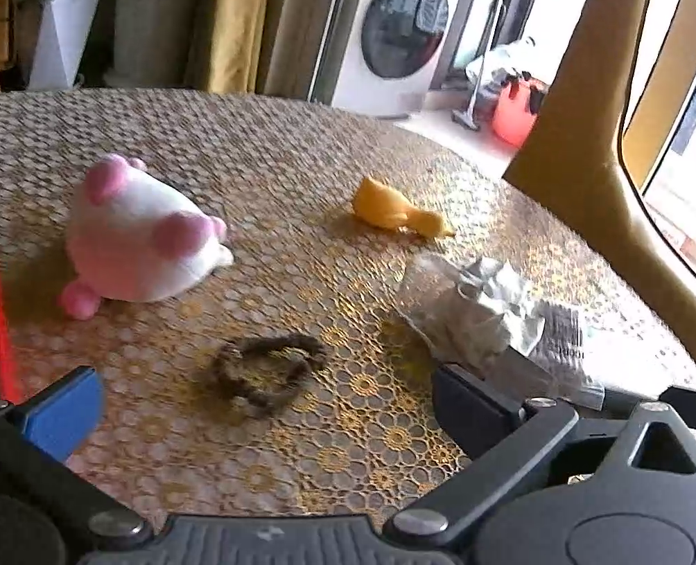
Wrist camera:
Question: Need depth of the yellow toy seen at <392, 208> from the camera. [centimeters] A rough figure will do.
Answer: 50 centimeters

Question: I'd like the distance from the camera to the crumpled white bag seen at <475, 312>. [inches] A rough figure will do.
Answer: 15 inches

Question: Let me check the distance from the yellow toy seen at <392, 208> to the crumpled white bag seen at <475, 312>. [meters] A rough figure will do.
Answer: 0.15 meters

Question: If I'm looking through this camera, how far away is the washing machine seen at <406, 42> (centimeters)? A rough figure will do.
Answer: 192 centimeters

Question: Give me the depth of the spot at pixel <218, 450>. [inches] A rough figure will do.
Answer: 11 inches

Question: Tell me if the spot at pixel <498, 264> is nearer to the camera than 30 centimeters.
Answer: Nope

